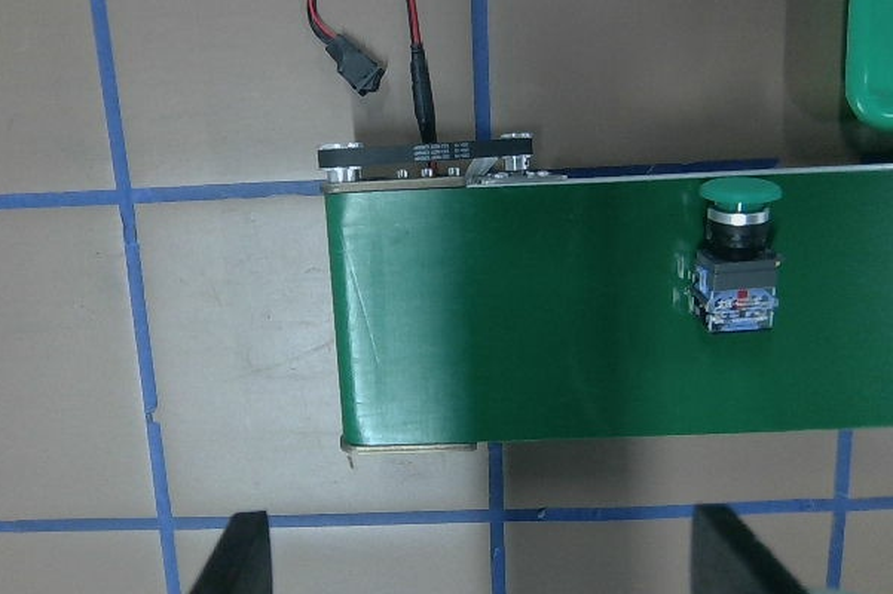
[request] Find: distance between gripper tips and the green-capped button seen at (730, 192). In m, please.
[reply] 0.270
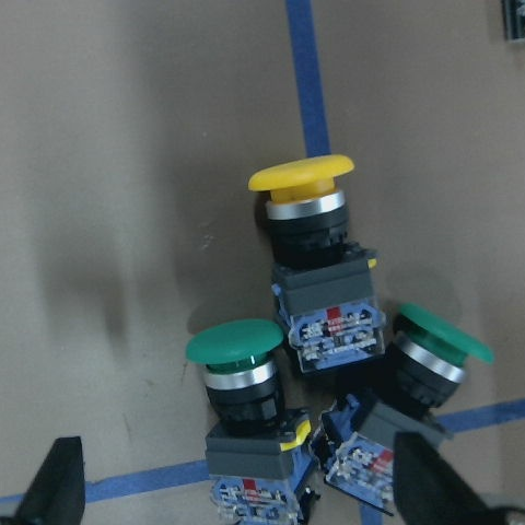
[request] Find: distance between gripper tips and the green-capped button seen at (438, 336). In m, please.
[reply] 0.087
